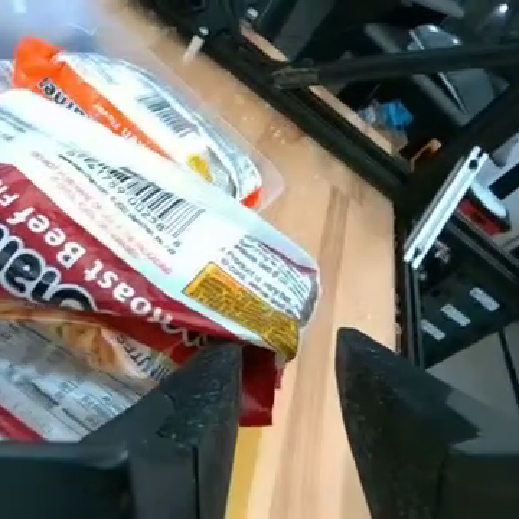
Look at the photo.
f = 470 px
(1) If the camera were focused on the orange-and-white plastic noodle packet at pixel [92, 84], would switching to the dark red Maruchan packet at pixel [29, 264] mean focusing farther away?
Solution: No
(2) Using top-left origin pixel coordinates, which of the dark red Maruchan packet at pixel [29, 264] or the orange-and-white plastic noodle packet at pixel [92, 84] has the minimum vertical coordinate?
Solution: The orange-and-white plastic noodle packet
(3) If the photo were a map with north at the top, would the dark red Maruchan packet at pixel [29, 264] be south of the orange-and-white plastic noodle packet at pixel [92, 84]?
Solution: Yes
